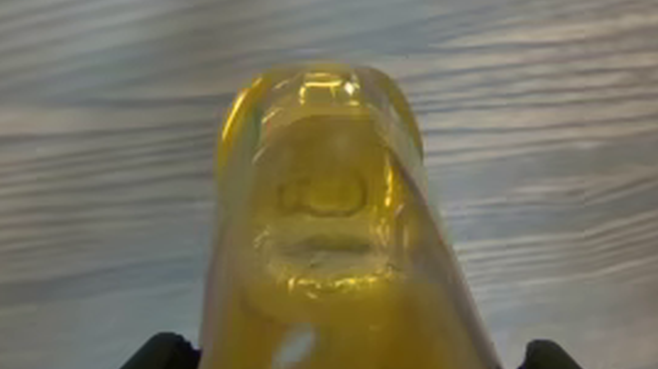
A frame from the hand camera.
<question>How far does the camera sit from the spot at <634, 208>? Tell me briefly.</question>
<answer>Roughly 35cm from the viewpoint.</answer>
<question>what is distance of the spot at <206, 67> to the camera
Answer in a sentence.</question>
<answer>Its depth is about 32cm.</answer>
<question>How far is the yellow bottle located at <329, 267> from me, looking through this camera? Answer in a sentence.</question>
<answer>I'd estimate 8cm.</answer>
